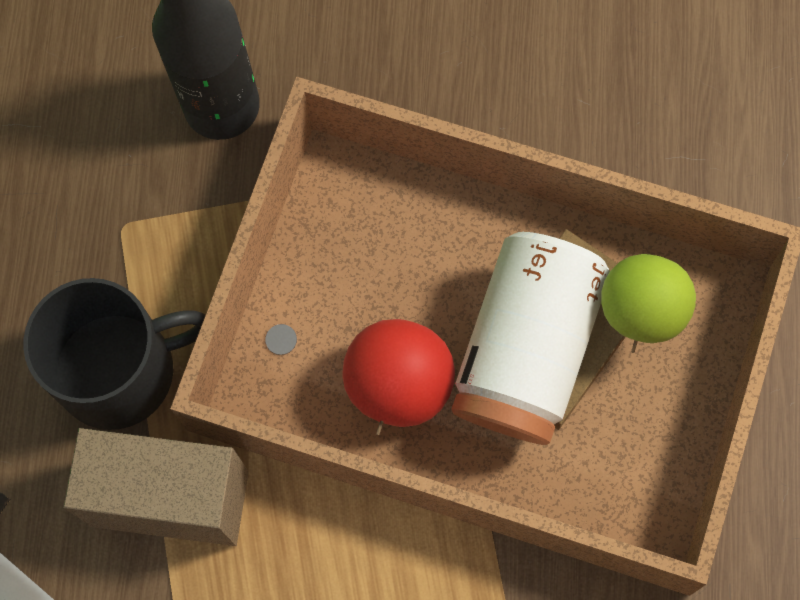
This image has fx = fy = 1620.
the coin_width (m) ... 0.02
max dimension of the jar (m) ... 0.14
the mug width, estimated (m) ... 0.11
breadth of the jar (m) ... 0.08
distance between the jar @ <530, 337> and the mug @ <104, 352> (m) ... 0.32
